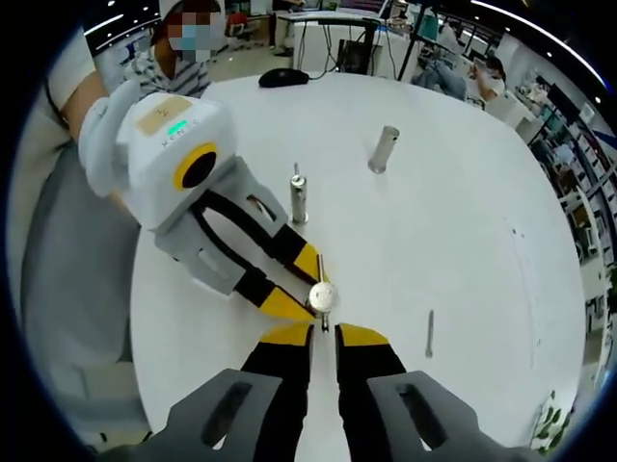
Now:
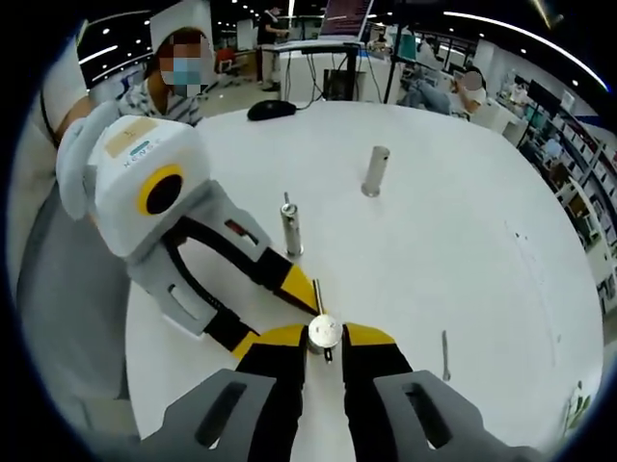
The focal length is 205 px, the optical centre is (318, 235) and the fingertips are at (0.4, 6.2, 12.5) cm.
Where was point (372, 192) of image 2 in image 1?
[378, 168]
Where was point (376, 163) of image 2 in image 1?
[385, 142]
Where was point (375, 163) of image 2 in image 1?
[384, 142]
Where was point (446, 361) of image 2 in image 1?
[430, 340]
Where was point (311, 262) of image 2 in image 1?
[315, 231]
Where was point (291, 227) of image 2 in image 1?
[299, 198]
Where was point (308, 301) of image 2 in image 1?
[312, 274]
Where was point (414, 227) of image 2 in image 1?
[415, 209]
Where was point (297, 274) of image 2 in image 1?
[308, 251]
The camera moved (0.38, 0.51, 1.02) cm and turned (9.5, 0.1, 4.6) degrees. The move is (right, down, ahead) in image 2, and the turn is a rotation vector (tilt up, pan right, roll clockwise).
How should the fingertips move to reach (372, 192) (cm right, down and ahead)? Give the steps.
Same point in image 1: (378, 168)
Lens distortion: small
Corrected for the turn = (378, 168) rotated by (-9.5, -0.1, -4.6) degrees = (371, 200)
Shift in y = 200 - 192 = 8 px, too small to triangulate
Depth ≈ 24.6 cm
Right of the camera ≈ 6.8 cm
Down from the camera ≈ -5.4 cm
From the fingertips = (right, down, depth) - fingertips = (6.8, -5.4, 24.6) - (0.4, 6.2, 12.5) = (6.4, -11.6, 12.1) cm
Between the fingers? no
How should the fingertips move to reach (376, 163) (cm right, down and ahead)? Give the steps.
Same point in image 1: (385, 142)
Lens distortion: too large to triangulate
Depth ≈ 21.3 cm
Right of the camera ≈ 6.5 cm
Down from the camera ≈ -8.1 cm
From the fingertips = (right, down, depth) - fingertips = (6.5, -8.1, 21.3) - (0.4, 6.2, 12.5) = (6.1, -14.3, 8.8) cm
Between the fingers? no
